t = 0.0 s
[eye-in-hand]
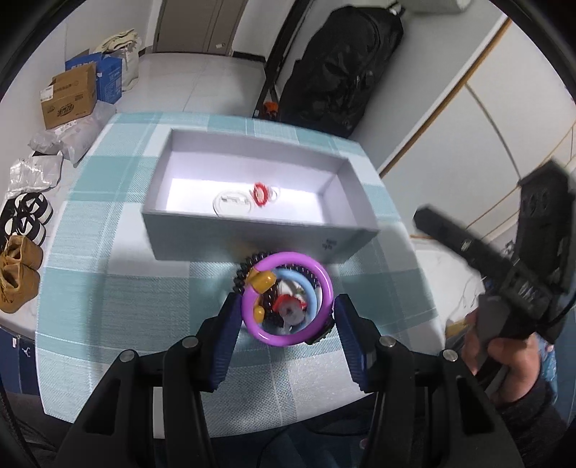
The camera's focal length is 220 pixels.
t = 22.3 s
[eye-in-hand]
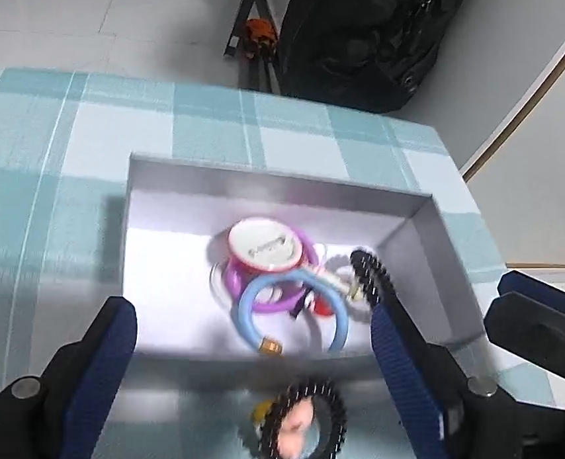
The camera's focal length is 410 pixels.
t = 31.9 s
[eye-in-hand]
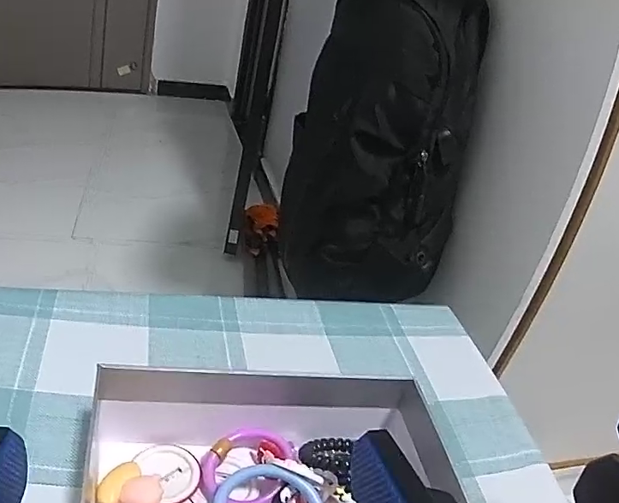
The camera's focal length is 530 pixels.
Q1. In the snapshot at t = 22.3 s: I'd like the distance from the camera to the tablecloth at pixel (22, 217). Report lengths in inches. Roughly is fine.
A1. Approximately 8 inches.

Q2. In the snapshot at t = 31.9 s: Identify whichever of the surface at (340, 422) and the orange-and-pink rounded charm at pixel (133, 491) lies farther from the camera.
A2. It's the surface at (340, 422).

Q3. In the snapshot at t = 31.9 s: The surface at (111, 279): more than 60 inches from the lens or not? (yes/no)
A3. no

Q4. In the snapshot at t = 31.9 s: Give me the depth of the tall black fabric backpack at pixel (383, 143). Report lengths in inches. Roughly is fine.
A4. Its depth is about 22 inches.

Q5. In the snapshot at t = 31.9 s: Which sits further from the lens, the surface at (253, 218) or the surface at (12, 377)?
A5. It's the surface at (253, 218).

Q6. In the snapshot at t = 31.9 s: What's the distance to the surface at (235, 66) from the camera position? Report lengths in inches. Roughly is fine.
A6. 96 inches, roughly.

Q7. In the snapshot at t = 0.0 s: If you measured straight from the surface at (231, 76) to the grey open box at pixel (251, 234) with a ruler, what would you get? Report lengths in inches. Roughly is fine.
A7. Roughly 70 inches.

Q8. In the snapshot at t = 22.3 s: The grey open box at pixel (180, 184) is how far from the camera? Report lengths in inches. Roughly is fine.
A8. It's roughly 8 inches from the lens.

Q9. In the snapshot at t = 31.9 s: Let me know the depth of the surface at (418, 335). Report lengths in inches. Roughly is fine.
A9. 18 inches, roughly.

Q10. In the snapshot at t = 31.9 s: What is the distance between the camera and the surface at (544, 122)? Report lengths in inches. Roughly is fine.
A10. Somewhere near 19 inches.

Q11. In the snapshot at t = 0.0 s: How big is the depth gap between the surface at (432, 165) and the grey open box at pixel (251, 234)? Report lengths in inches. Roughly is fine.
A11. That's about 12 inches.

